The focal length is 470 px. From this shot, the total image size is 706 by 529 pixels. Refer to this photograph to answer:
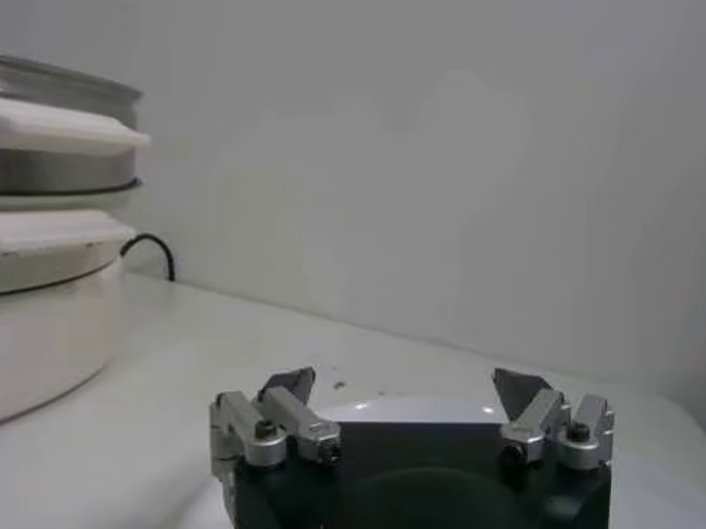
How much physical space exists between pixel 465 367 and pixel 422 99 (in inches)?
11.43

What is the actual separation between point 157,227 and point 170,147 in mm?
106

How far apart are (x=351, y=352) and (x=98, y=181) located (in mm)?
283

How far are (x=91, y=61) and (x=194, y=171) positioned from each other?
0.193 meters

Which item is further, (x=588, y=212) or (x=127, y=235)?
(x=588, y=212)

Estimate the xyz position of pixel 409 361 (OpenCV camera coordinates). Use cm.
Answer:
(6.0, 10.2, 49.5)

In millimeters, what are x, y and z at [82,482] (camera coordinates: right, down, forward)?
(-153, 124, 276)

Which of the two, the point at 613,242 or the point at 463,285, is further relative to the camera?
the point at 463,285

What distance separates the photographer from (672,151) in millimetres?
439

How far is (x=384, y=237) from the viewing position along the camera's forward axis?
21.45 inches

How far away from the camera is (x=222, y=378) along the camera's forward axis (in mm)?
408

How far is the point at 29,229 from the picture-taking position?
0.862ft

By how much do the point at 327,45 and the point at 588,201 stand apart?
328mm

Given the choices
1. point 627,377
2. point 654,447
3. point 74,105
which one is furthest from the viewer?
point 627,377

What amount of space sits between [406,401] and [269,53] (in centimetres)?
41.4

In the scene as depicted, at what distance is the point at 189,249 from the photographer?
0.624 meters

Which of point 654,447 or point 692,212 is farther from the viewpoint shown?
point 692,212

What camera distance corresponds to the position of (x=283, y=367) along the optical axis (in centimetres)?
44.4

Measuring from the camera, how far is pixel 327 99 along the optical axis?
53.3 centimetres

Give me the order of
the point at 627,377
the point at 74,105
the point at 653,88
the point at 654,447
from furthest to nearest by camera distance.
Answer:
the point at 627,377 > the point at 653,88 > the point at 654,447 > the point at 74,105

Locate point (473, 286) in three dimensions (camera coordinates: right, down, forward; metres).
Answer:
(0.138, 0.025, 0.526)

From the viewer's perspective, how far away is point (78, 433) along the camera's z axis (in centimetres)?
31.6

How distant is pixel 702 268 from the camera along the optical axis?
45.2 centimetres
